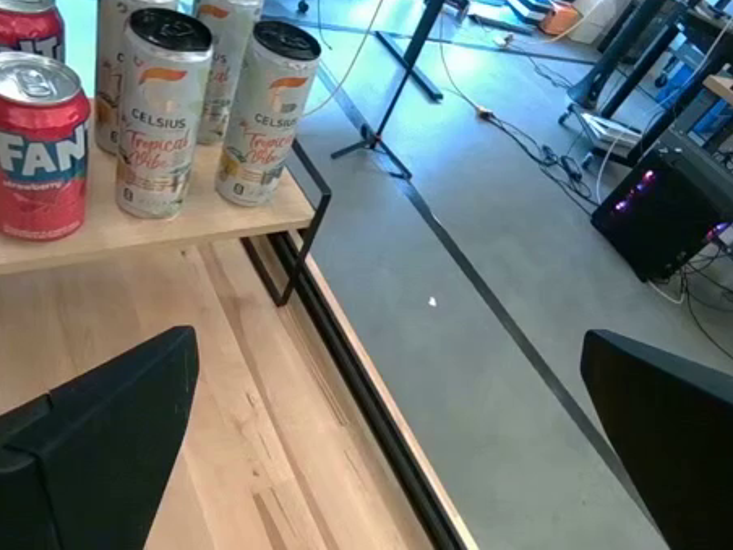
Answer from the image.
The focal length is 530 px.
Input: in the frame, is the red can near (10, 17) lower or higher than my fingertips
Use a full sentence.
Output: In the frame, the red can near (10, 17) appears higher than the fingertips.
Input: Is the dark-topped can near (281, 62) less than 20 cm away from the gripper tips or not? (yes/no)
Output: No
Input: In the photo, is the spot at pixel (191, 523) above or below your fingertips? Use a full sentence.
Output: In the photo, the spot at pixel (191, 523) is below the fingertips.
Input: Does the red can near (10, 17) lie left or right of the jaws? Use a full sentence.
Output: The side of the gripper that the red can near (10, 17) is on is the left.
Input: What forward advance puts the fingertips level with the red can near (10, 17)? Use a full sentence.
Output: Only counting the approach direction, the red can near (10, 17) is forward of the fingertip plane by 298 mm.
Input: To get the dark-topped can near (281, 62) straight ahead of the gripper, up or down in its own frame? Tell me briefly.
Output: It's up.
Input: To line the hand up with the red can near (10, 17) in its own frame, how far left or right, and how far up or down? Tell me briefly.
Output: Go 248 mm to the left and 86 mm up.
